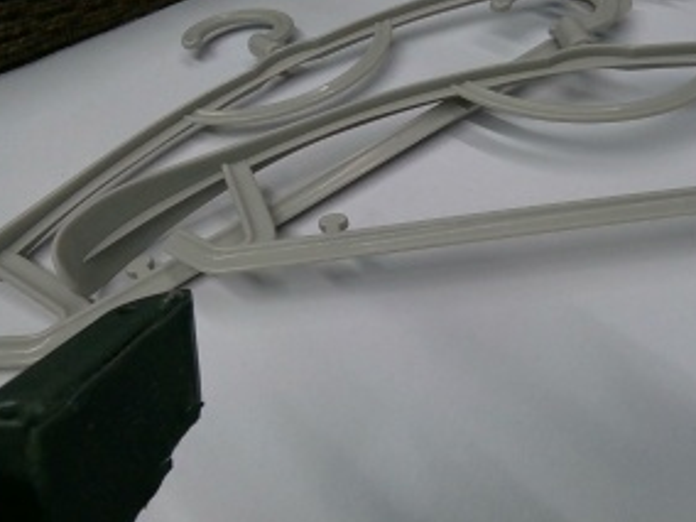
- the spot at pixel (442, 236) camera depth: 18.0 centimeters
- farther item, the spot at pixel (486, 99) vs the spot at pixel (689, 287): the spot at pixel (486, 99)
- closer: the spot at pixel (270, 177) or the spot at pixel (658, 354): the spot at pixel (658, 354)
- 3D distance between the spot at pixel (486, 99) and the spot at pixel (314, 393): 14.0 centimeters
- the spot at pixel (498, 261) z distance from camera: 18.4 centimeters
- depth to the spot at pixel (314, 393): 16.3 centimeters
